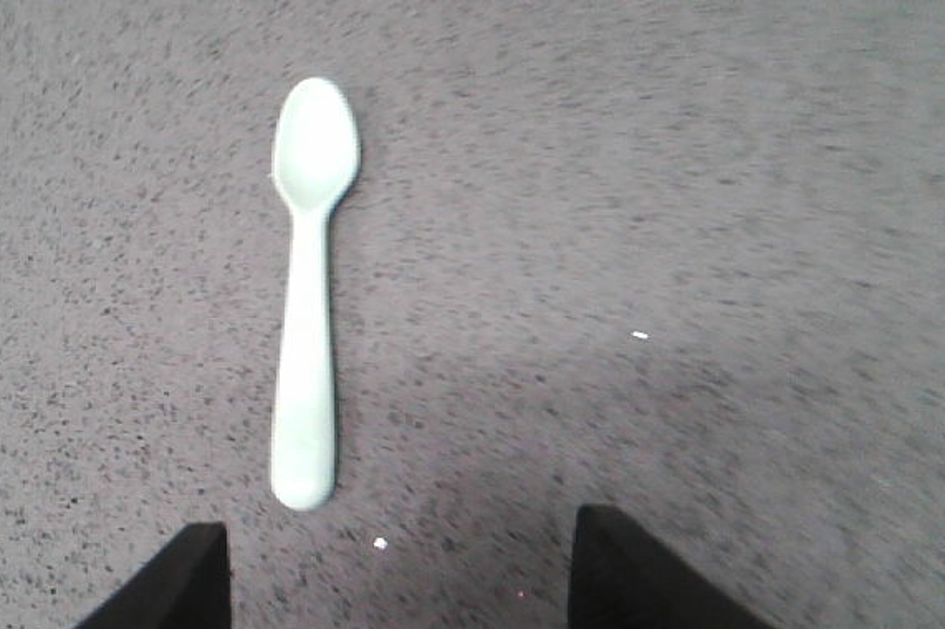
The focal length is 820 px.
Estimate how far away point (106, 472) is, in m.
0.294
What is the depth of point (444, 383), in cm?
28.3
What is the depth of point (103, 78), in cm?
34.9
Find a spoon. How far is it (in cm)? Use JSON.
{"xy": [318, 148], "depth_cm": 30.7}
